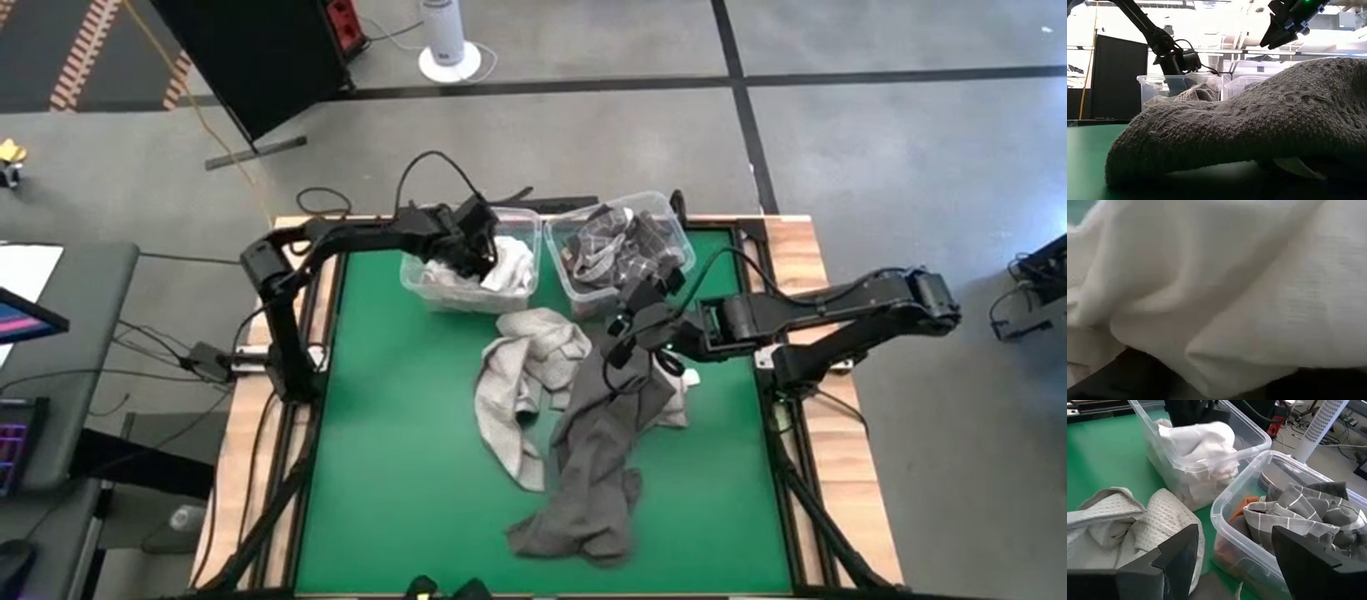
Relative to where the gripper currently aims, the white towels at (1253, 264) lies 0.2 inches right and 1.6 inches up.
